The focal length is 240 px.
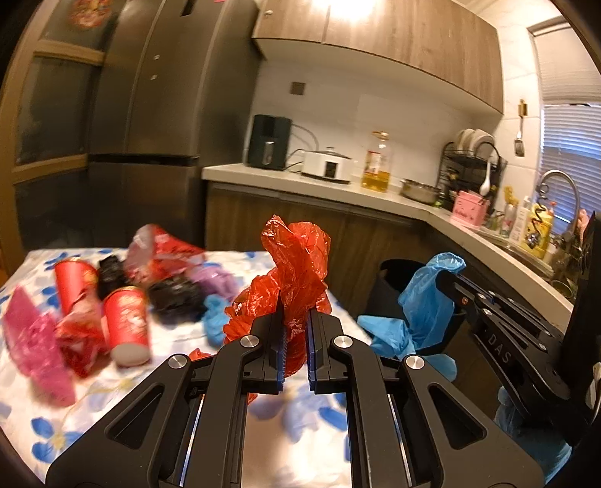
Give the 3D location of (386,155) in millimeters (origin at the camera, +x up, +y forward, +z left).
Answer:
(486, 1157, -475)

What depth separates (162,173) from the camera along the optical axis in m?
0.78

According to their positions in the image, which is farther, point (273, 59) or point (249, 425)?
point (273, 59)

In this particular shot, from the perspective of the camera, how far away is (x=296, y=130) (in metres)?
1.32

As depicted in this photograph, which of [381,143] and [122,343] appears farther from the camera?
[381,143]

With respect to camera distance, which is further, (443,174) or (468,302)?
(443,174)

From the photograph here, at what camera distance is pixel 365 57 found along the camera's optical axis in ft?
2.93

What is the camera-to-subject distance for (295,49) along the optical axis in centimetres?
95.0

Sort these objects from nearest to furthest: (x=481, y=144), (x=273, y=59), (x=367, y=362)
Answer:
(x=367, y=362) → (x=481, y=144) → (x=273, y=59)

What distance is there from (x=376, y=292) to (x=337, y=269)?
0.61m

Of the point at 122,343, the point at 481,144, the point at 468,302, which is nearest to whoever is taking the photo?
the point at 468,302

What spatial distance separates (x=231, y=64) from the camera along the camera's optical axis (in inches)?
31.42

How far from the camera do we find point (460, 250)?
634 millimetres

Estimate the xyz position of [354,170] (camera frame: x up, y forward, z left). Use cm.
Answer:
(46.2, 139.1, -34.2)

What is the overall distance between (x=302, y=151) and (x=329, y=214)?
49.2 cm

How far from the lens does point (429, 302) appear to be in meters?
0.17

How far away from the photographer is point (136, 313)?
221mm

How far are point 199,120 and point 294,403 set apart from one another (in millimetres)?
915

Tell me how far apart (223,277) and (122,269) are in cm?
17.2

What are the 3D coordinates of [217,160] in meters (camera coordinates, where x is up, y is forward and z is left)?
(0.398, 1.019, 0.395)

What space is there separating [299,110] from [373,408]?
1514mm

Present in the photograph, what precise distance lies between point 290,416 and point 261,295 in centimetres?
17.3

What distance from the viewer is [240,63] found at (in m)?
0.89
